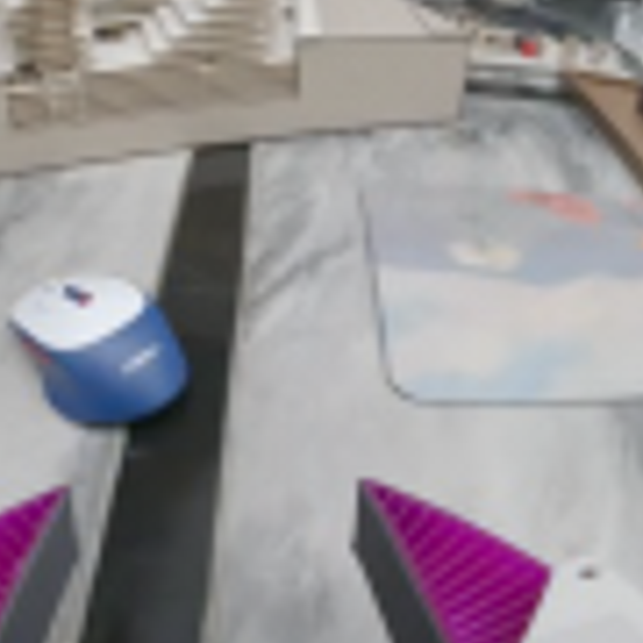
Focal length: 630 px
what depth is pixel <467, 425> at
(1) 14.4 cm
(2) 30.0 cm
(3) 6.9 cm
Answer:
(2)
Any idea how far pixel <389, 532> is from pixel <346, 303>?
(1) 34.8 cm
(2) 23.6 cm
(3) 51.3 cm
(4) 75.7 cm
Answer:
(2)
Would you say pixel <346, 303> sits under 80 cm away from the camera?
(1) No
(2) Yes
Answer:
(2)
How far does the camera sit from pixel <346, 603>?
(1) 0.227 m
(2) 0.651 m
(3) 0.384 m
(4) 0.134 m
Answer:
(1)
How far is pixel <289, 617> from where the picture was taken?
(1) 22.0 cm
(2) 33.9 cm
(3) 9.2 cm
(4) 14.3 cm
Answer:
(1)
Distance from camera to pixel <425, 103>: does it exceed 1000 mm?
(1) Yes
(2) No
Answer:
(2)
